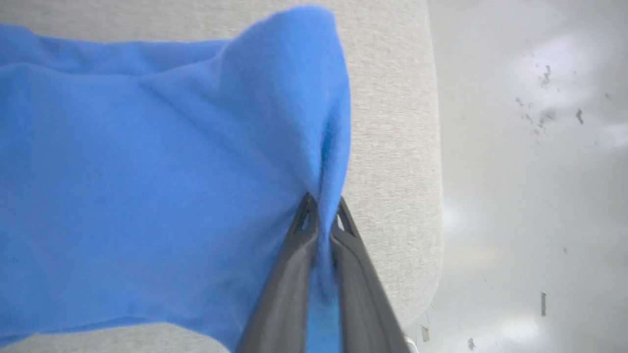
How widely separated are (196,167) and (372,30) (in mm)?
186

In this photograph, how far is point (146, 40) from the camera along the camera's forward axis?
150 millimetres

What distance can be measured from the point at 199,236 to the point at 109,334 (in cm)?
9.6

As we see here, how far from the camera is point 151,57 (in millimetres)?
135

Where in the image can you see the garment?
(146, 172)

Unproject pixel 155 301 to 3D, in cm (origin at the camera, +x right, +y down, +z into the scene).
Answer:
(-9.0, 7.2, 13.5)

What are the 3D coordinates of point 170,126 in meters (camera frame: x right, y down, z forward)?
(-0.078, -0.026, 0.130)

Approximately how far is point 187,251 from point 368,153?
14.1 cm

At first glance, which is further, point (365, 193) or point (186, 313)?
point (365, 193)

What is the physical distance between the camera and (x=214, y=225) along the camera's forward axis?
0.428ft

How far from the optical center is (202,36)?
0.162 meters

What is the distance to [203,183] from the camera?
0.428 ft

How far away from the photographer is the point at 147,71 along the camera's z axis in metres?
0.134

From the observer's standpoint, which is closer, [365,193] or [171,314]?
[171,314]

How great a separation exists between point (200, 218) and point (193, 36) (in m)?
0.122

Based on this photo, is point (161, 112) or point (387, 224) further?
point (387, 224)

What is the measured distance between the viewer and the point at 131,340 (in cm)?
14.8

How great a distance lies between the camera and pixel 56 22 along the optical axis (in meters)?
0.134
